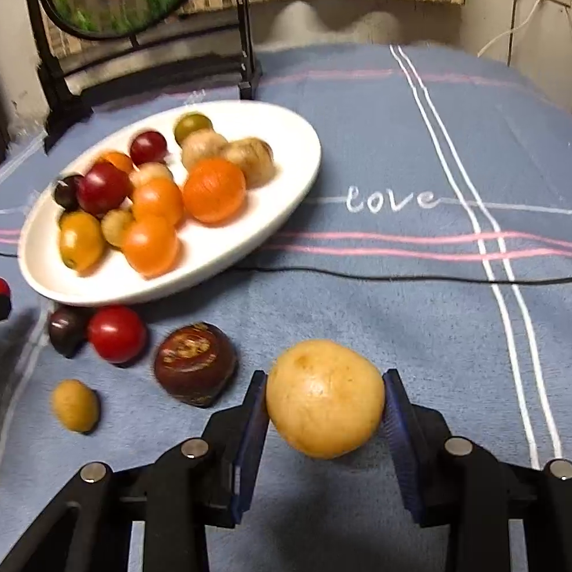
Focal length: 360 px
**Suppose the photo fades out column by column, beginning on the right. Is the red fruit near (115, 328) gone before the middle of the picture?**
no

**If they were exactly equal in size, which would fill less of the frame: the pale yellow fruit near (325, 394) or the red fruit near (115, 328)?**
the red fruit

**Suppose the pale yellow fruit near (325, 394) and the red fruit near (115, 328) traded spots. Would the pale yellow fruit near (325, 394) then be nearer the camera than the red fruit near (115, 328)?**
no

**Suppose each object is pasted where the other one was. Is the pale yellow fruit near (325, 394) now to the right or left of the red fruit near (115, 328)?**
left

